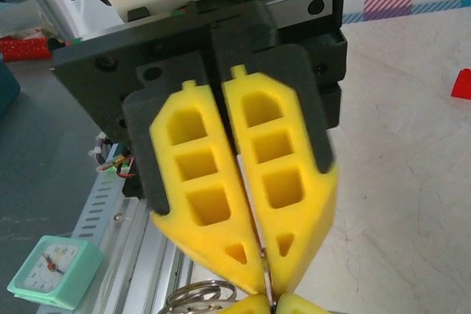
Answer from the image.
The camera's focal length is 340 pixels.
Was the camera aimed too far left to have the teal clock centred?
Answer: no
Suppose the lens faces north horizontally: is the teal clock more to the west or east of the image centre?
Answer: west
